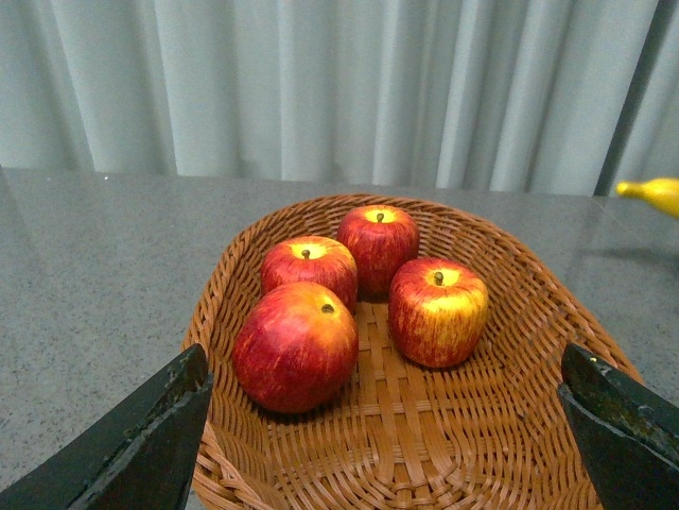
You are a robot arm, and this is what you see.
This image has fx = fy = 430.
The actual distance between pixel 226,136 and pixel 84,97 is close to 21 cm.
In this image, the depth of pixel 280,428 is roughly 25 cm.
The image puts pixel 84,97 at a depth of 61 cm.
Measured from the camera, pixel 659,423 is 7 cm away.
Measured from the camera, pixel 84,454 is 6 cm away.
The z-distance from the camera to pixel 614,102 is 58 cm.
